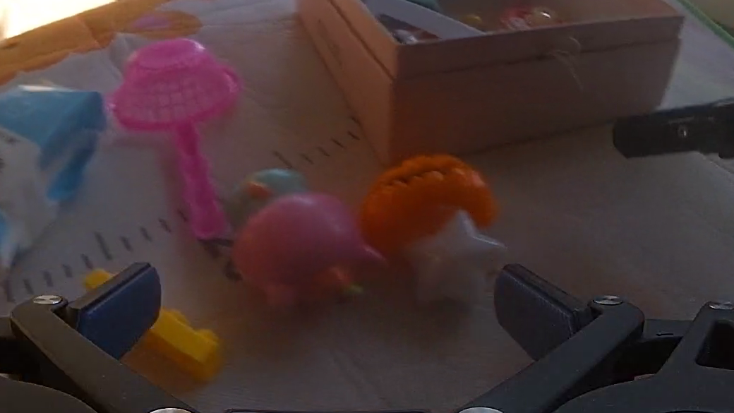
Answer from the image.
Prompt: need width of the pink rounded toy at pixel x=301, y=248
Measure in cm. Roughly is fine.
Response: 4

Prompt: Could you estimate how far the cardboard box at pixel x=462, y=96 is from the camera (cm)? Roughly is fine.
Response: 24

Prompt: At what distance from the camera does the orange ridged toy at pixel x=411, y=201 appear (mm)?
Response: 203

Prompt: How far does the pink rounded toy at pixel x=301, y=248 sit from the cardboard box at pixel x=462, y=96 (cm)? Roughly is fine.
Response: 11

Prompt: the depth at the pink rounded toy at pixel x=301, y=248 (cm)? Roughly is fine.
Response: 18

